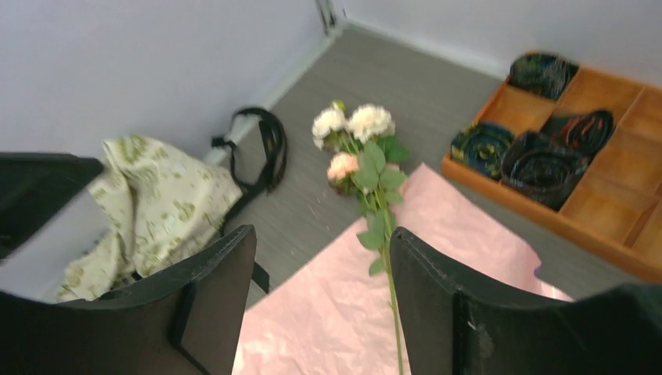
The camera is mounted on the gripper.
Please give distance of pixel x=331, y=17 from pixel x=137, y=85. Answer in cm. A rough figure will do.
49 centimeters
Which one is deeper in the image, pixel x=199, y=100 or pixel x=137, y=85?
pixel x=199, y=100
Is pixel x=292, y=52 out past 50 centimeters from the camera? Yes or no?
yes
